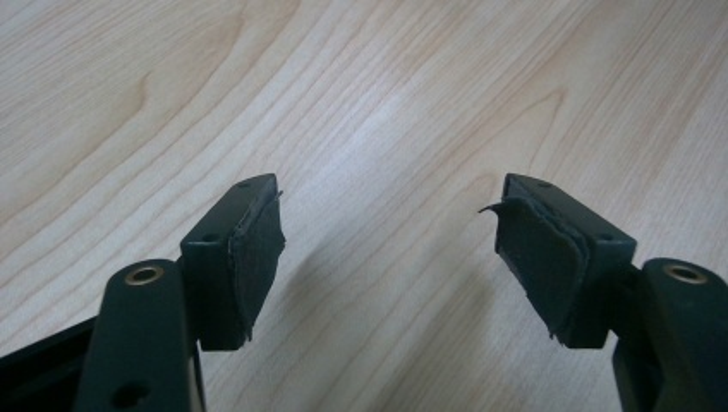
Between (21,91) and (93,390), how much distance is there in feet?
0.541

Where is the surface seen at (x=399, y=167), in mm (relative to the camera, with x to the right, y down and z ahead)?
(12, -14, 132)

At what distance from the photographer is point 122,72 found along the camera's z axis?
154mm

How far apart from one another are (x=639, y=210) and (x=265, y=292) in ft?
0.400

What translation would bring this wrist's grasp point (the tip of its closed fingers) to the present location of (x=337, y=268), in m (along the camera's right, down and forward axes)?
(-0.018, 0.018, 0.006)

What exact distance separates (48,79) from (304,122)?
11.0 centimetres

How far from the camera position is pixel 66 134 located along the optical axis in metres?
0.141

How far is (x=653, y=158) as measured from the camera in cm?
13.2

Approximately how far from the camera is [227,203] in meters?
0.082

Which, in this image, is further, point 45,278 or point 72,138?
point 72,138

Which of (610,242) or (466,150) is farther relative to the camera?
(466,150)

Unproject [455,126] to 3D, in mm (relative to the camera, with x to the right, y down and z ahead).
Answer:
(34, -30, 139)

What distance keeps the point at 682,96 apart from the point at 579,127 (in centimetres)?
4.5

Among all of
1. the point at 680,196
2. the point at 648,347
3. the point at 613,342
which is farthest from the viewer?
the point at 680,196

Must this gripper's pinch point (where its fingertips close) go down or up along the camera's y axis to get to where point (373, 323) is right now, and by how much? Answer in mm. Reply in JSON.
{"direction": "down", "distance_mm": 33}

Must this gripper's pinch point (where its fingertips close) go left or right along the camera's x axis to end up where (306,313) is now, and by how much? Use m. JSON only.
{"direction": "left", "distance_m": 0.027}

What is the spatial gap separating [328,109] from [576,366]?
0.117m

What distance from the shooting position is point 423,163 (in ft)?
0.435

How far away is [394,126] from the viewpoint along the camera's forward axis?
14.0 cm

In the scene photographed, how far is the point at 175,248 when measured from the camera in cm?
12.1

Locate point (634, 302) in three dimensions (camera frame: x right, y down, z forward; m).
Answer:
(0.046, 0.017, 0.063)

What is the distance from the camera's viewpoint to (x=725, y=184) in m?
0.127

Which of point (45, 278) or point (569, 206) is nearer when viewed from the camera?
point (569, 206)

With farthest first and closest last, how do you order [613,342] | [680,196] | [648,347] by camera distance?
[680,196] > [613,342] > [648,347]

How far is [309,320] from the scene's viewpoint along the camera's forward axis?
0.111 metres

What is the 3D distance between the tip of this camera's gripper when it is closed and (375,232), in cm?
1.4

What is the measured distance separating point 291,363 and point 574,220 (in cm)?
8.2
